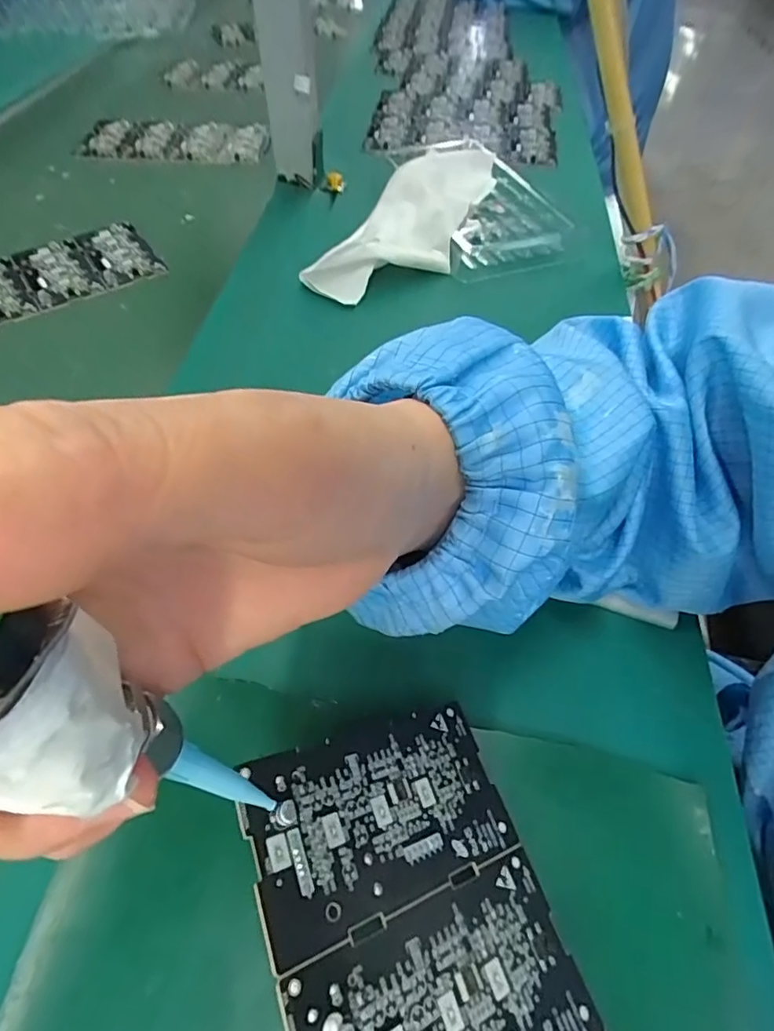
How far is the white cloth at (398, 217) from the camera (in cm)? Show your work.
Opposite edges: (488, 150), (345, 305)
Physical size ≈ 19.4 cm
Size in pixels = √((488 − 345)² + (305 − 150)²) = 211 px
Focal length ≈ 540 px
Depth = focal length × physical size / size in pixels = 540 × 19.4 / 211 = 49.6 cm
